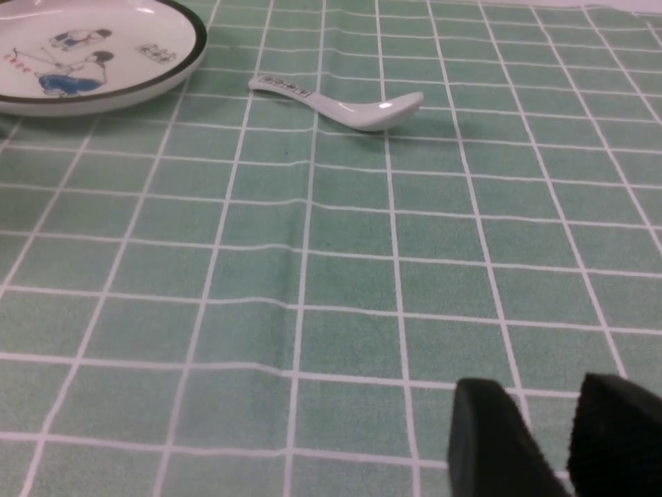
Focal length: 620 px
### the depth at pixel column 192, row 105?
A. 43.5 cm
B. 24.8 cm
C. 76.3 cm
A. 43.5 cm

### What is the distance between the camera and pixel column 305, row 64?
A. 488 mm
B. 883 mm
A. 488 mm

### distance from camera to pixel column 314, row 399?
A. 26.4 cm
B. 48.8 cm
A. 26.4 cm

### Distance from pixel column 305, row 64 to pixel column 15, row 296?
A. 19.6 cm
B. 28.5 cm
B. 28.5 cm

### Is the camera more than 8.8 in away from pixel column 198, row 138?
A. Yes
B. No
A. Yes

